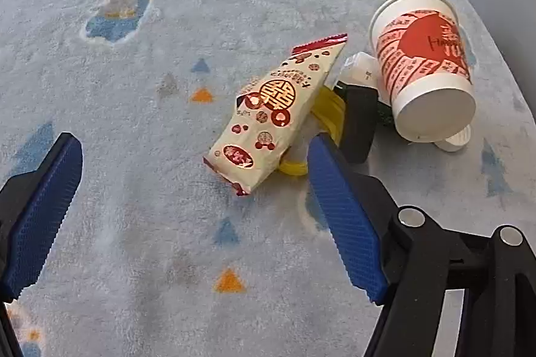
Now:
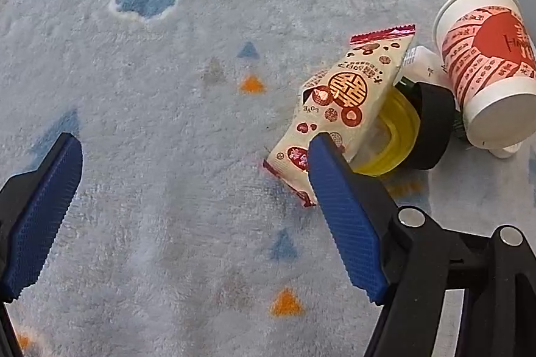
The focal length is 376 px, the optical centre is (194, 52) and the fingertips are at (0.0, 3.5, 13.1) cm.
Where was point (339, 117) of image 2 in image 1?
[269, 119]
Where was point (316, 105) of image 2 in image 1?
[248, 109]
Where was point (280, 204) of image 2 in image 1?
[224, 196]
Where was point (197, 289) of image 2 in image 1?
[150, 268]
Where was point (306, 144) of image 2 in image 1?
[239, 143]
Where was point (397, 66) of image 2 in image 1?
[325, 72]
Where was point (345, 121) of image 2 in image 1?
[274, 122]
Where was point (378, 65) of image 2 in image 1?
[307, 72]
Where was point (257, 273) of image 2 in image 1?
[203, 255]
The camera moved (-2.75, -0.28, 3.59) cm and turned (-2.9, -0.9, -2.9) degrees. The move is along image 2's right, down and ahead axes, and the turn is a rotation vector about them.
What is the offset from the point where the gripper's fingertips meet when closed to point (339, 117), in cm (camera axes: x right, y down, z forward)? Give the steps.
Same point in image 1: (269, 119)
Lens distortion: too large to triangulate
Depth: about 17.5 cm
Right of the camera: about 7.2 cm
Down from the camera: about 3.2 cm
Offset = (right, down, depth) - fingertips = (7.2, 3.2, 17.5) - (0.0, 3.5, 13.1) = (7.2, -0.3, 4.4) cm
Between the fingers? no
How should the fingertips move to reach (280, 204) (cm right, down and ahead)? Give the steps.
Same point in image 1: (224, 196)
Lens distortion: too large to triangulate
Depth: about 17.9 cm
Right of the camera: about 4.4 cm
Down from the camera: about 7.8 cm
Offset = (right, down, depth) - fingertips = (4.4, 7.8, 17.9) - (0.0, 3.5, 13.1) = (4.4, 4.3, 4.8) cm
Between the fingers? no
